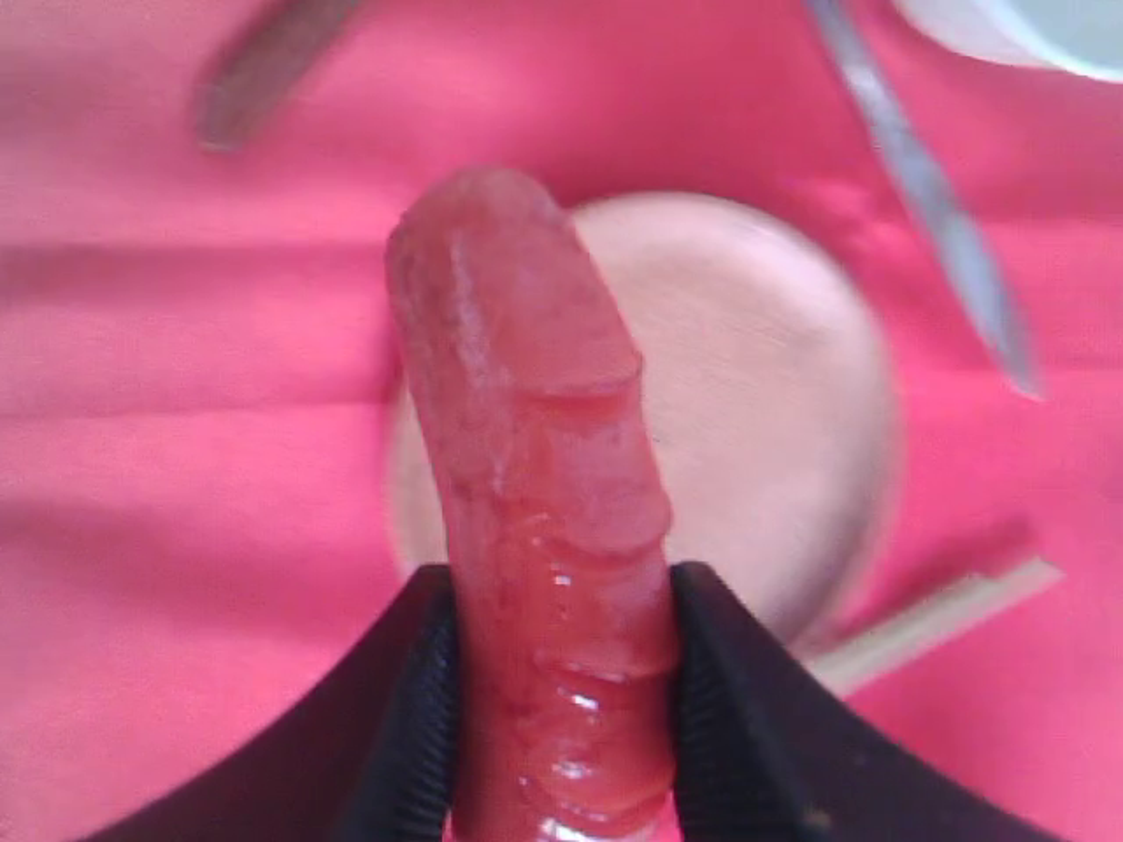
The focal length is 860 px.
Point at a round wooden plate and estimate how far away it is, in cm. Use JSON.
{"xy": [771, 404], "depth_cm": 25.8}
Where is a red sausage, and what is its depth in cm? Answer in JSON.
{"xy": [525, 441], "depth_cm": 9.8}
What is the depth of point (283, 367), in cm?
21.5
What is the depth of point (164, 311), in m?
0.206
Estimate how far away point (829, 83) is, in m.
0.265
